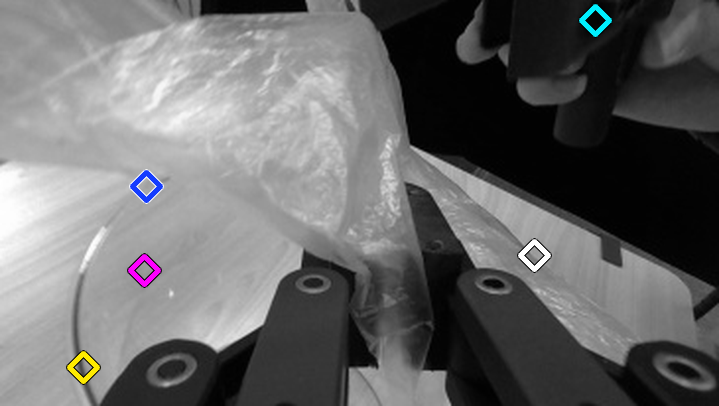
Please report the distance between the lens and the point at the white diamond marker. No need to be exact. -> approx. 444 millimeters
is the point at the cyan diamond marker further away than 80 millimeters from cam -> yes
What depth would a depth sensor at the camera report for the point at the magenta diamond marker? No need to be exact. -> approx. 321 millimeters
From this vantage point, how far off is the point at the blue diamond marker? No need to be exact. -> approx. 389 millimeters
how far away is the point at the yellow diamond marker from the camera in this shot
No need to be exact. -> approx. 258 millimeters
